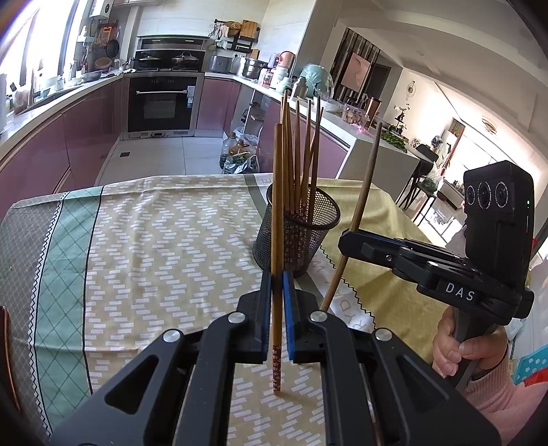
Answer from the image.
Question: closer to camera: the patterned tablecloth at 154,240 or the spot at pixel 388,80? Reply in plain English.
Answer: For the patterned tablecloth at 154,240 versus the spot at pixel 388,80, closer to the camera is the patterned tablecloth at 154,240.

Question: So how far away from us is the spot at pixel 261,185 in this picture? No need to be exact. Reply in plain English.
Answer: The depth of the spot at pixel 261,185 is 0.4 m.

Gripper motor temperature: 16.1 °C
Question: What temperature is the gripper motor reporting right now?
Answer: 16.1 °C

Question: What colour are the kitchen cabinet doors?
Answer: Dark purple

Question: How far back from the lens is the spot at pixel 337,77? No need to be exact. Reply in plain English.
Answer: The spot at pixel 337,77 lies at roughly 2.9 m from the camera.

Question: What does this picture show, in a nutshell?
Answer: It shows a hand-held black gripper over a cloth-covered table with a basket of wooden sticks, in a kitchen with purple cabinets.

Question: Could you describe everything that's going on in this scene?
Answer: A black gripper reaches in from the right, held by a person's hand, over a table covered with a pale cloth that has bands of colour. A dark mesh basket holding several long wooden sticks stands on the table, and more sticks are near the gripper. Behind it is a kitchen with glossy purple cabinets, an oven, and counters crowded with pots and other kitchenware.

